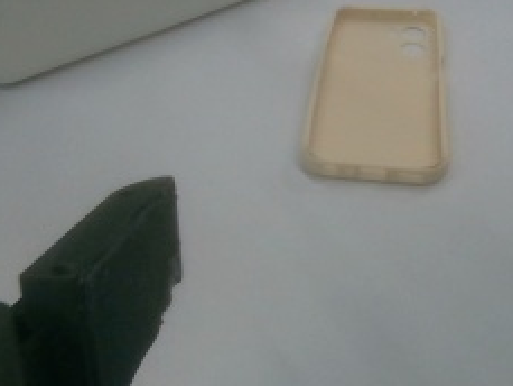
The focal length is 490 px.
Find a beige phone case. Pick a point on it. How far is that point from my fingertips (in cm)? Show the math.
Where the fingertips would meet: at (355, 199), depth ≈ 11.2 cm
Beige phone case: at (375, 126), depth ≈ 29.5 cm
Ahead = object depth - fingertip depth = 29.5 - 11.2 = 18.3 cm
Right of the fingertips ≈ 2.6 cm
Down from the fingertips ≈ -3.3 cm
Distance = √(ahead² + right² + down²) = √(18.3² + 2.6² + (-3.3)²) = 18.8 cm
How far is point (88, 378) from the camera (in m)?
0.07
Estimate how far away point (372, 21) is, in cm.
37.5
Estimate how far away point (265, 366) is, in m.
0.20
